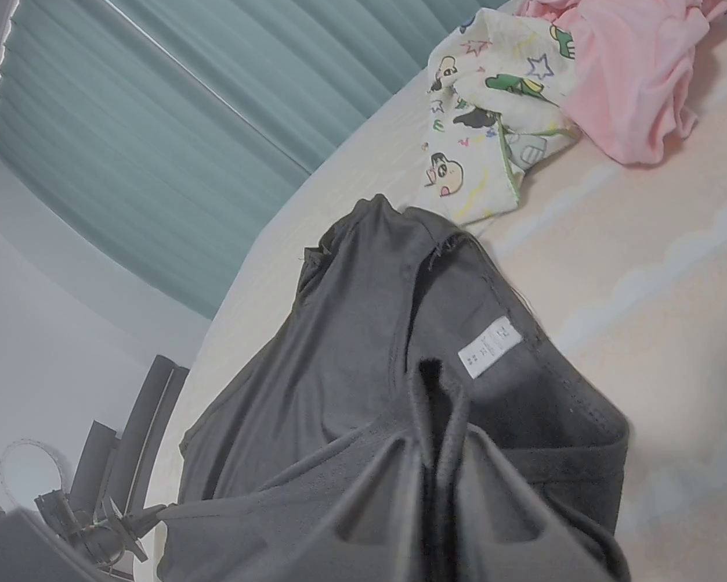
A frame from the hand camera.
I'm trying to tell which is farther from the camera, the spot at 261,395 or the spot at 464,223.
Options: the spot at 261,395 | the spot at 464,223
the spot at 261,395
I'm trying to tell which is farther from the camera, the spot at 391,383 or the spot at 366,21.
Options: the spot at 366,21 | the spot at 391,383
the spot at 366,21
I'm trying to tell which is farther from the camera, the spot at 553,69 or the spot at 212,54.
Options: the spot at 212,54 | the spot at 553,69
the spot at 212,54
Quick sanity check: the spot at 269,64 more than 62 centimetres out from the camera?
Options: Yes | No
Yes
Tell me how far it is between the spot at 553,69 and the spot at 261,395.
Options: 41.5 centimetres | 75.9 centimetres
41.5 centimetres
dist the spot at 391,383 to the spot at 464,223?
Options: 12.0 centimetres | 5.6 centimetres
12.0 centimetres
